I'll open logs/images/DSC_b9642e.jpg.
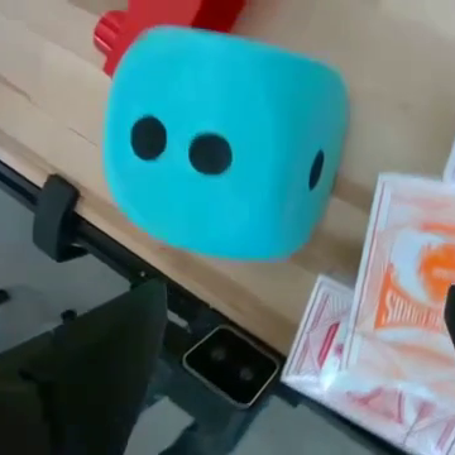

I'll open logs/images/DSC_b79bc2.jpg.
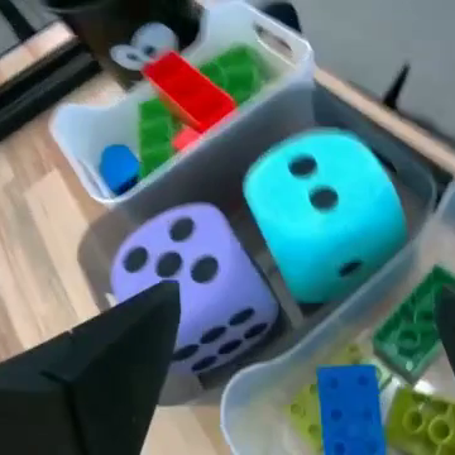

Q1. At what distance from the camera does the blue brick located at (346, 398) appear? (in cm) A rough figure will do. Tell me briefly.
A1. About 22 centimetres from the camera.

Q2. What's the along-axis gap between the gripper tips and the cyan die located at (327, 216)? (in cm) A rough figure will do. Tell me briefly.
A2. Around 11 centimetres forward.

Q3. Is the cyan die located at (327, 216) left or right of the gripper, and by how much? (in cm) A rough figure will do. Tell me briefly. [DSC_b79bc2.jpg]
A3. For the cyan die located at (327, 216): 2 centimetres right.

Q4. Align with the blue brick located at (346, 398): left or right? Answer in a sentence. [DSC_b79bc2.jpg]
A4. For the blue brick located at (346, 398), it's right.

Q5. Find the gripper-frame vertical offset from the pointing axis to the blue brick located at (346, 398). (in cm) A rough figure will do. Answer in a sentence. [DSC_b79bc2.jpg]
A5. Nudge it 10 centimetres down.

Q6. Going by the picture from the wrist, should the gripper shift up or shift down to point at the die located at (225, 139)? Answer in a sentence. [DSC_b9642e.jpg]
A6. The gripper should go up.

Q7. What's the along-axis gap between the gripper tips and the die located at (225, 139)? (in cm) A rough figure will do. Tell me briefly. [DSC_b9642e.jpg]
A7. 4 centimetres.

